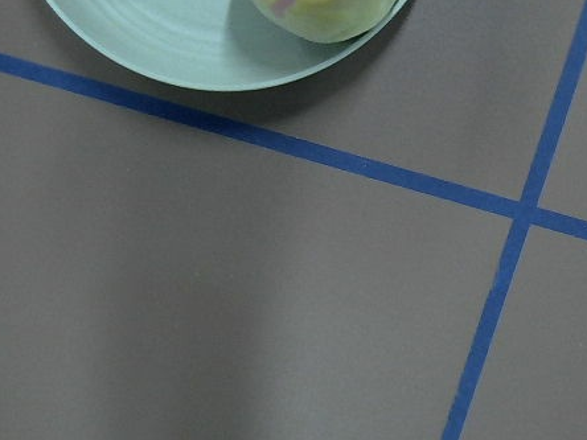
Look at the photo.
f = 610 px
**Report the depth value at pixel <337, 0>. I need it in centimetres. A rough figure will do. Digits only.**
28

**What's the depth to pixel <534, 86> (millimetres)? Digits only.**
338

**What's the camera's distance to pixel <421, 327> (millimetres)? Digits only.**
344

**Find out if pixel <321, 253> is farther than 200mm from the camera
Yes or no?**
Yes.

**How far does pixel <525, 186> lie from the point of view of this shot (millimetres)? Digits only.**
340

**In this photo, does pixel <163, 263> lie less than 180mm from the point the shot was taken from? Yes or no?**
No.

